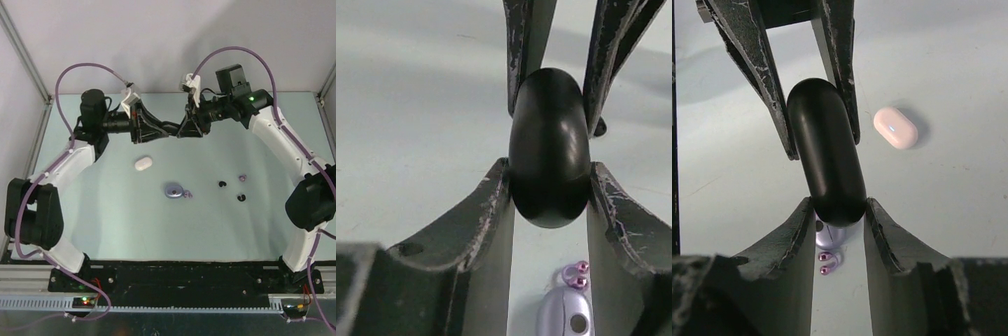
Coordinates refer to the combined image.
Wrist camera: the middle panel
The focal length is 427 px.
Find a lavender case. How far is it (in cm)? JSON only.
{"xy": [569, 323], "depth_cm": 34.8}
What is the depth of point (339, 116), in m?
0.46
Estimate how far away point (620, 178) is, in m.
0.48
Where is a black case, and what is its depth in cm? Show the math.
Position in the image: (550, 145)
Opposite edges: (509, 148), (588, 148)
Apparent size = 588 - 509 = 79 px
Physical size: about 2.4 cm
Depth = focal length * physical size / apparent size = 427 * 2.4 / 79 = 13.0 cm
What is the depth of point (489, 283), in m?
0.08
